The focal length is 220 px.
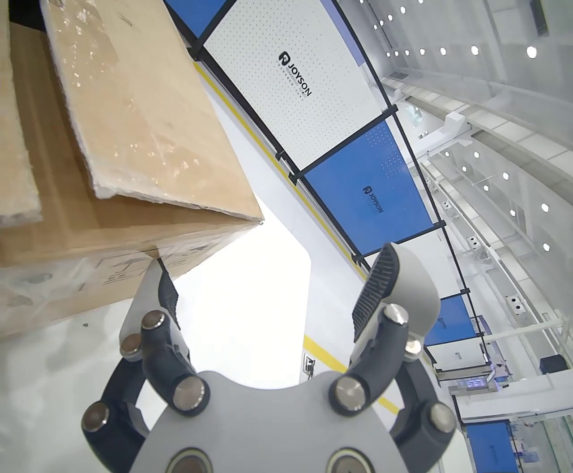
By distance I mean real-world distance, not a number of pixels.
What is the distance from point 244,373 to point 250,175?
5.484 ft

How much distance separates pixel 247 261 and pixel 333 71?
7.170ft

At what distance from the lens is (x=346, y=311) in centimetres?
217.5

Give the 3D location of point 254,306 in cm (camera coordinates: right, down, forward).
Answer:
(-3.7, 11.0, 35.5)

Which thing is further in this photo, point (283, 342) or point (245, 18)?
point (245, 18)

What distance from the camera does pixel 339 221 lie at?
114.72 inches

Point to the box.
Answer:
[134,112]

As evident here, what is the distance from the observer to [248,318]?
33.4 cm

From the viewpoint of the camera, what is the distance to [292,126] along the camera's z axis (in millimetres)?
2205

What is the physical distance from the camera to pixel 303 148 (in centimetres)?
234.2

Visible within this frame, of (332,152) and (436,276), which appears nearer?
(332,152)

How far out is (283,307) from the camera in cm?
40.7

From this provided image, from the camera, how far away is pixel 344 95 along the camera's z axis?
1937mm

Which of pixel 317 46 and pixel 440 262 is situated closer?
pixel 317 46

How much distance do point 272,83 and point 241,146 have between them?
0.73 metres

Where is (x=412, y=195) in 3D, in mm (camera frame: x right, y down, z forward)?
(1532, -504, 2392)

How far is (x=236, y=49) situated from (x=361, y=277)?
299.7 cm

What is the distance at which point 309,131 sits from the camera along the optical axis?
2211 mm
